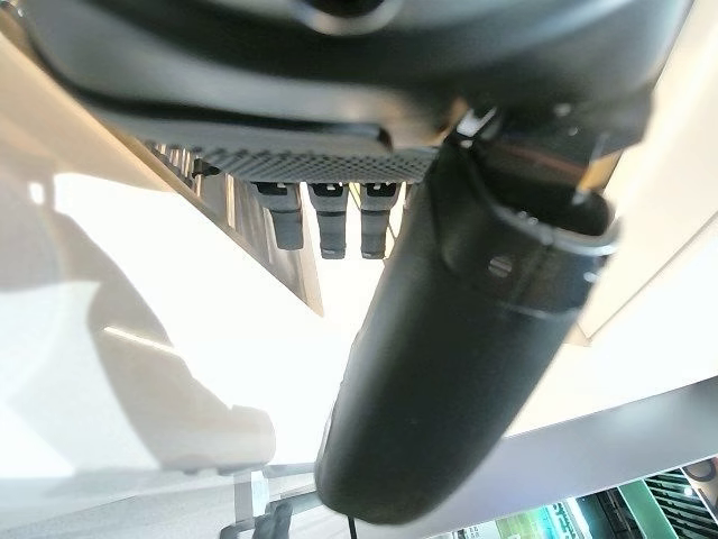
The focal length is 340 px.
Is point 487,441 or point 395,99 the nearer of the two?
point 395,99

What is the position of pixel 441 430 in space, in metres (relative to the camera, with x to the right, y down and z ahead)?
(0.014, 0.030, 0.072)

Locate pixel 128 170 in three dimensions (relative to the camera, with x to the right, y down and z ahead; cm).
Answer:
(-5.4, -2.5, 7.5)

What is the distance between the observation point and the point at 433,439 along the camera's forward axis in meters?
0.07

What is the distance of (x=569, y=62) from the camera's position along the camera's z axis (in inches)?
1.76

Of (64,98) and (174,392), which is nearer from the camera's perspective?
(64,98)

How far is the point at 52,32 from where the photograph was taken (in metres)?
0.04

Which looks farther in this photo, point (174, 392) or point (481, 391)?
point (174, 392)

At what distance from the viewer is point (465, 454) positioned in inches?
3.00

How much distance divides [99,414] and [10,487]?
20mm

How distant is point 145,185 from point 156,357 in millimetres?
42

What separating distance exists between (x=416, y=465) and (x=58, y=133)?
9.7cm

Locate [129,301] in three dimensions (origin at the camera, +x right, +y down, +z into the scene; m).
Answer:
(-0.057, 0.004, 0.079)

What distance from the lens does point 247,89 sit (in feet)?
0.16

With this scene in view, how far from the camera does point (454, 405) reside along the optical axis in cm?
6.8

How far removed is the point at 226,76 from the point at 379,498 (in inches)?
3.41

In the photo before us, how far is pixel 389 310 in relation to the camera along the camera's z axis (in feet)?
0.20

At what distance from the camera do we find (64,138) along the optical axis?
62 mm

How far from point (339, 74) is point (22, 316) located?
0.07 meters

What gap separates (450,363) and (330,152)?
0.05 m

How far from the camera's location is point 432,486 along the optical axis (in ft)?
0.27
